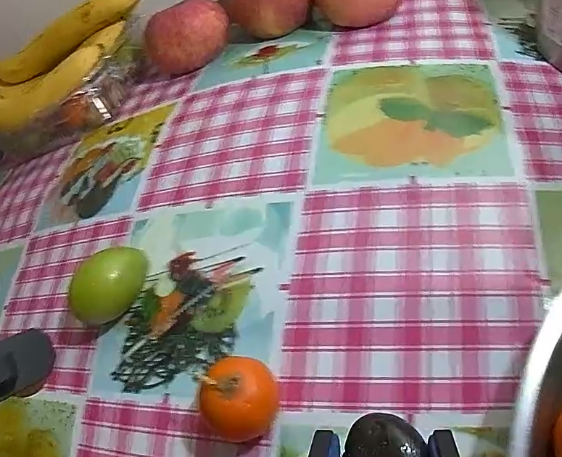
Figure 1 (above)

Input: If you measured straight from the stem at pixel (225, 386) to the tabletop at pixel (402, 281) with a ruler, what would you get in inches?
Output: Around 3.8 inches, point to point.
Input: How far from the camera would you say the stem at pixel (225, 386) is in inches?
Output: That's 6.8 inches.
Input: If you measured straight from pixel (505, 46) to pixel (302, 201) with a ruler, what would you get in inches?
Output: I get 8.0 inches.
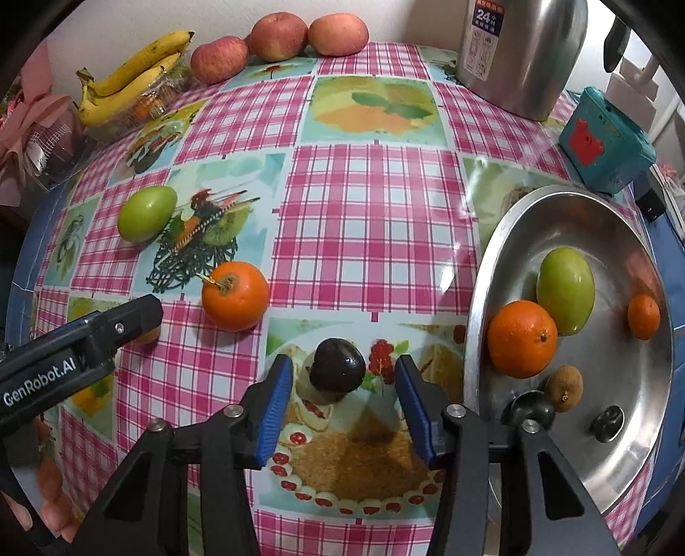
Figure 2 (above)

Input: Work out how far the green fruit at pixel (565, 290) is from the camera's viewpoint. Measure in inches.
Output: It's about 3.9 inches away.
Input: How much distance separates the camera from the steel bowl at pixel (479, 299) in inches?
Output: About 4.1 inches.
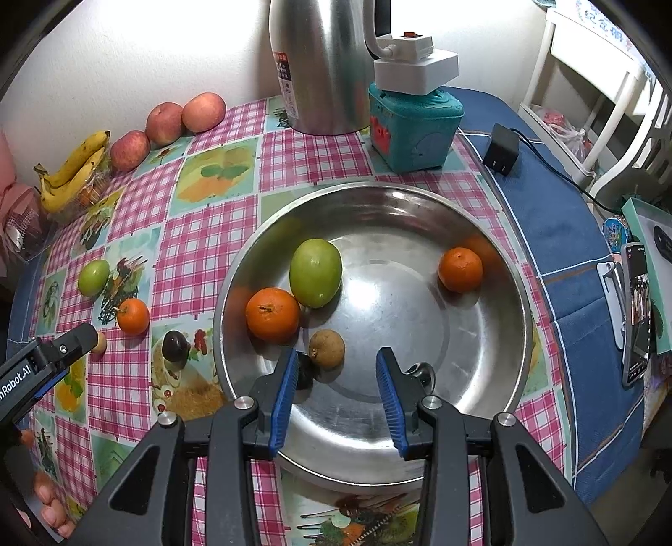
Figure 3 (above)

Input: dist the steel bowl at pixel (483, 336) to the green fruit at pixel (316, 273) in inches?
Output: It's about 5.5 inches.
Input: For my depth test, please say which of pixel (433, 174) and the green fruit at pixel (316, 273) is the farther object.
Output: Pixel (433, 174).
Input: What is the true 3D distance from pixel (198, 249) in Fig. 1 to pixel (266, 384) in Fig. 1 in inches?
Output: About 4.3 inches apart.
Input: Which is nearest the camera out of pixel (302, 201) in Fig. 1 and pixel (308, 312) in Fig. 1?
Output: Pixel (308, 312) in Fig. 1 is closest.
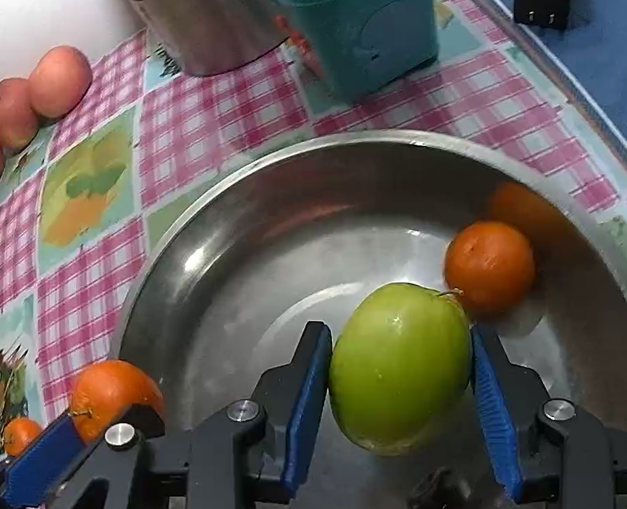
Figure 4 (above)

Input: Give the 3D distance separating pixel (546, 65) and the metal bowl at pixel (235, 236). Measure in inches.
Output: approx 7.8 inches
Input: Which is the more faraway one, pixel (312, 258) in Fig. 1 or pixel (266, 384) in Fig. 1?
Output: Pixel (312, 258) in Fig. 1 is further.
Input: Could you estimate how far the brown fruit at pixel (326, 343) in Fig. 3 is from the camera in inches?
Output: The depth is 6.7 inches.
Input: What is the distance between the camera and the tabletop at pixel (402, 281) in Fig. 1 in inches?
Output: The camera is 8.1 inches from the tabletop at pixel (402, 281) in Fig. 1.
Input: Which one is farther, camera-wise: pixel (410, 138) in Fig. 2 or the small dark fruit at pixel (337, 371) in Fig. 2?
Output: Pixel (410, 138) in Fig. 2 is the more distant one.
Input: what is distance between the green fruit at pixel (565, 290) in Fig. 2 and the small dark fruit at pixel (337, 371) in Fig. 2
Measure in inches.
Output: About 4.9 inches, straight-line.
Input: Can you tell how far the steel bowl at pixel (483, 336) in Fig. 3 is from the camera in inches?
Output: Maybe 7.1 inches.
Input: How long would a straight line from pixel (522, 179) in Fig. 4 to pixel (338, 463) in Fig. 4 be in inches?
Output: approx 5.5 inches
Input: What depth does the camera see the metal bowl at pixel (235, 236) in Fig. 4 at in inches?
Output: Approximately 7.9 inches.
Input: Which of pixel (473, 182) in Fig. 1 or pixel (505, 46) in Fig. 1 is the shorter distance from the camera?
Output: Pixel (473, 182) in Fig. 1 is the nearer one.
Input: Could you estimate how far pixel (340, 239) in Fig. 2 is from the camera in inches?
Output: I'd estimate 6.0 inches.
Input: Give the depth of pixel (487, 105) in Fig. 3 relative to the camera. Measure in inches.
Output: Depth: 12.7 inches.
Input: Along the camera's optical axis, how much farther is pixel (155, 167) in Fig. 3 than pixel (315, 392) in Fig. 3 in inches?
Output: About 4.9 inches further away.
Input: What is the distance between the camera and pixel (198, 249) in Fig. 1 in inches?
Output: Looks like 10.3 inches.
